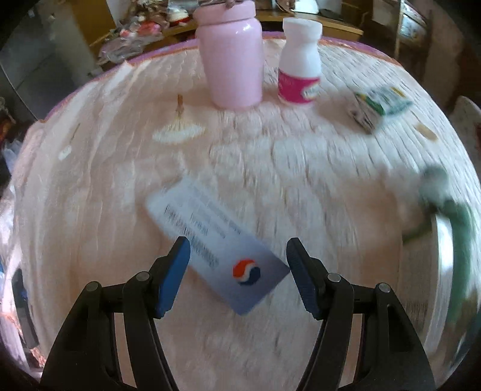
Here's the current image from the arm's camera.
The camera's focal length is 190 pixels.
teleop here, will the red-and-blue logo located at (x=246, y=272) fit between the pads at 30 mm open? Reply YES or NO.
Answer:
YES
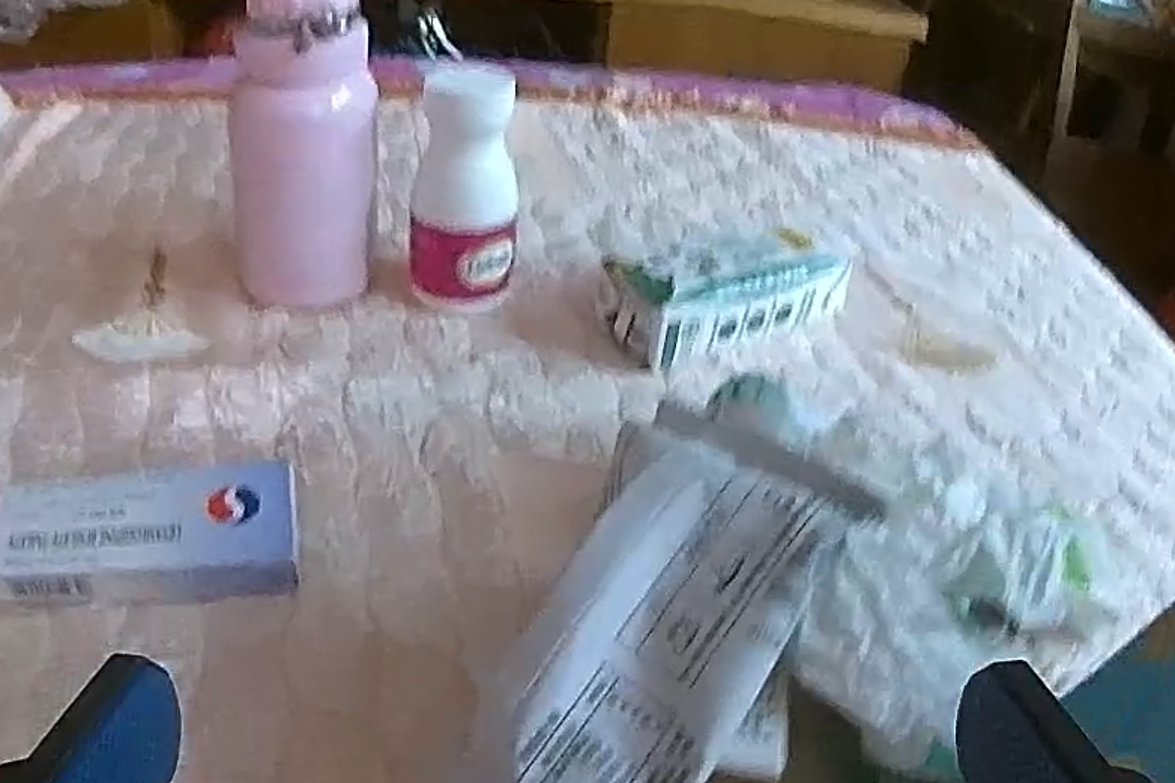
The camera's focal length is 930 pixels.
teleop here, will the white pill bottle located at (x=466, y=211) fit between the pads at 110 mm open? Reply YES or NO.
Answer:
YES
